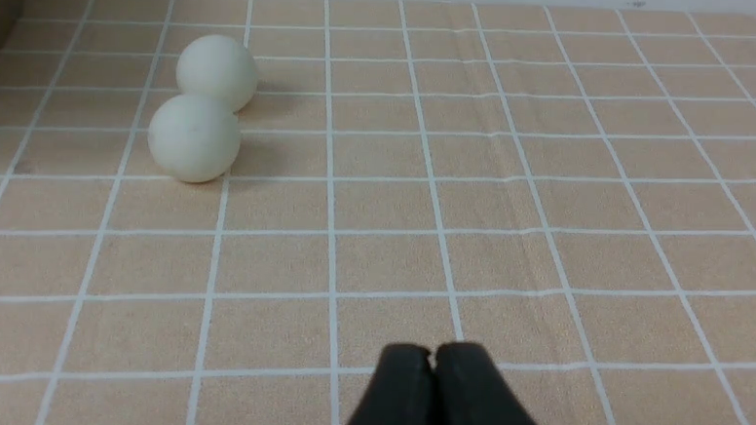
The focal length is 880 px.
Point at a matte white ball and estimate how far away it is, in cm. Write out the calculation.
Position in the image: (192, 133)
Edge pixels: (148, 138), (240, 138)
Apparent span = 240 - 148 = 92 px
Physical span ≈ 3.9 cm
Depth = focal length · physical span / apparent span = 880 · 3.9 / 92 = 37.3 cm
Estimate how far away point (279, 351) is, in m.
0.325
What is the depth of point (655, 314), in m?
0.356
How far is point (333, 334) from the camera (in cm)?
33.4
